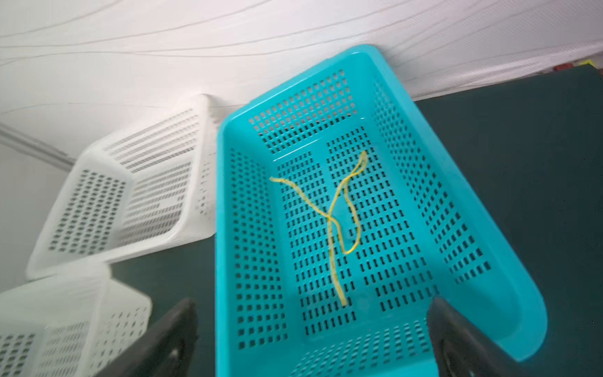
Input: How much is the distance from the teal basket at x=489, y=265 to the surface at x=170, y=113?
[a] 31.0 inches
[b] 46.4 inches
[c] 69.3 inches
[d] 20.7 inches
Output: d
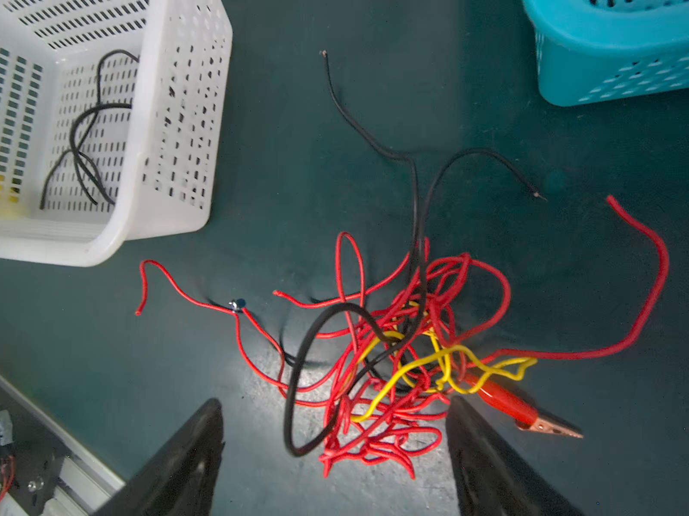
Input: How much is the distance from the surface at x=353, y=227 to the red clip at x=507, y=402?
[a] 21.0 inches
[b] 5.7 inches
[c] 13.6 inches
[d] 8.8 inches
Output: b
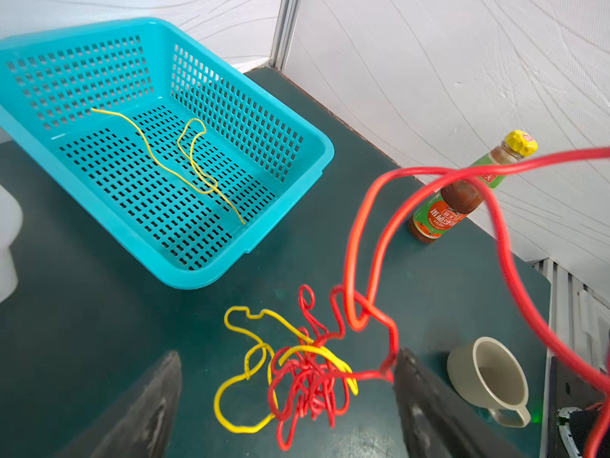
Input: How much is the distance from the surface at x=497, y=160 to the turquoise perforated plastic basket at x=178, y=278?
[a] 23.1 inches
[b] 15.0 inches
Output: b
